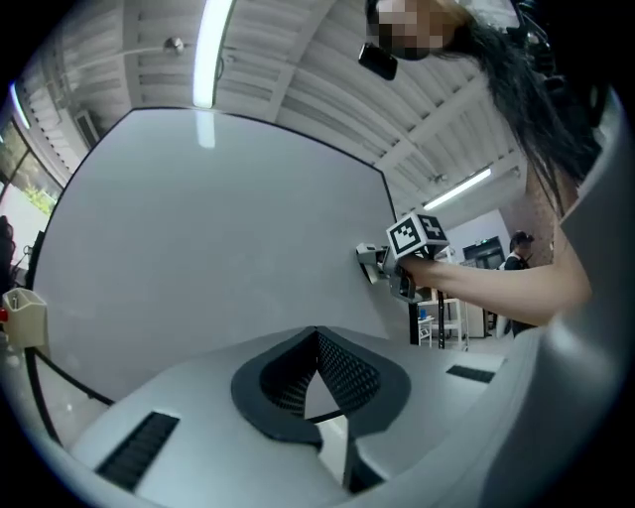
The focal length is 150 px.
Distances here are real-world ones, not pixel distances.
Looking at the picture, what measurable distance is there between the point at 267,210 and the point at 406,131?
2.087 metres

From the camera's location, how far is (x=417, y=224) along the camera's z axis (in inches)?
8.51

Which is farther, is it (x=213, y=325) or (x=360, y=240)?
(x=360, y=240)

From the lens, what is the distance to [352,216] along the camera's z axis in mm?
464

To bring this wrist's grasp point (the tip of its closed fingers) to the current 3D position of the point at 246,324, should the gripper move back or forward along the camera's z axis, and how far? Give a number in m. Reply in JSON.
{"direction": "forward", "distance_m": 0.140}

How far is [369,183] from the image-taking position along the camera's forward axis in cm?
58.1

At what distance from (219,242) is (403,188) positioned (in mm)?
2936

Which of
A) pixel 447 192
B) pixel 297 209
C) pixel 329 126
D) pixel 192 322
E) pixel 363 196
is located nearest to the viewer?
pixel 192 322

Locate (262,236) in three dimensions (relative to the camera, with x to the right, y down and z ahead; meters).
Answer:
(-0.120, -0.036, 0.314)

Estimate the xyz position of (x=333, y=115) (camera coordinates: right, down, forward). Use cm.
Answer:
(17.4, -143.9, 123.1)

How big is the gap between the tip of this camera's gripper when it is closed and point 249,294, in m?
0.213

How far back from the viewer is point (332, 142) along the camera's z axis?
5.125 feet

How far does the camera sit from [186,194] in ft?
0.842

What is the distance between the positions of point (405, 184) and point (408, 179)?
12.3cm

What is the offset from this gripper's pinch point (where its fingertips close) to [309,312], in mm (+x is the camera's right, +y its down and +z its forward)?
(-26, 76, 203)

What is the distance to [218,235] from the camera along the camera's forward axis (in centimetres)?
27.1

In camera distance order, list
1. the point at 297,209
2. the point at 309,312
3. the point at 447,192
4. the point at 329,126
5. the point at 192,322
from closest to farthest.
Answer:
1. the point at 192,322
2. the point at 309,312
3. the point at 297,209
4. the point at 329,126
5. the point at 447,192

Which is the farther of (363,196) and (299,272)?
(363,196)

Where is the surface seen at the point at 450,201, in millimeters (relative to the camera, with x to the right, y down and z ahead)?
(2779, -1065, 2407)

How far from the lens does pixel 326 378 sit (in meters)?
0.083

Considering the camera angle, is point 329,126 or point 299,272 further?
point 329,126

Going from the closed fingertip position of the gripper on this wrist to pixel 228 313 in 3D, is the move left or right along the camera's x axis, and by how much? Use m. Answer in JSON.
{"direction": "left", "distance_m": 0.171}

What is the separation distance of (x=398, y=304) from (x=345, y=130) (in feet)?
6.010

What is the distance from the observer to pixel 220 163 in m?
0.312

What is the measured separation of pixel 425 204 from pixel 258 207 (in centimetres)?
283.4

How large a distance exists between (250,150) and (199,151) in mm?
142

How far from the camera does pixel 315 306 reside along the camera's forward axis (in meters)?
0.323
